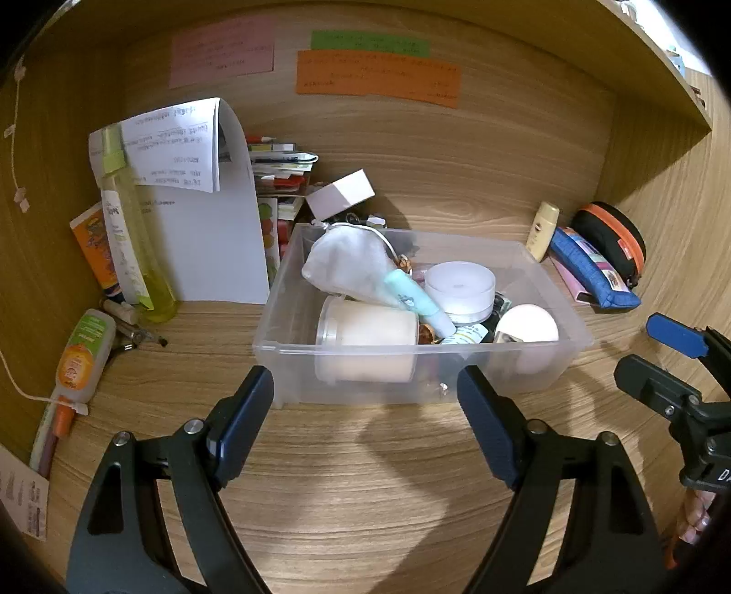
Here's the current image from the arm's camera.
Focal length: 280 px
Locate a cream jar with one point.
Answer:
(370, 336)
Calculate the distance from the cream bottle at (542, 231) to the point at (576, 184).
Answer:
about 136 mm
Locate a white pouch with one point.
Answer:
(347, 261)
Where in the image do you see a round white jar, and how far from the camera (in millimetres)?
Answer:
(460, 286), 227 mm
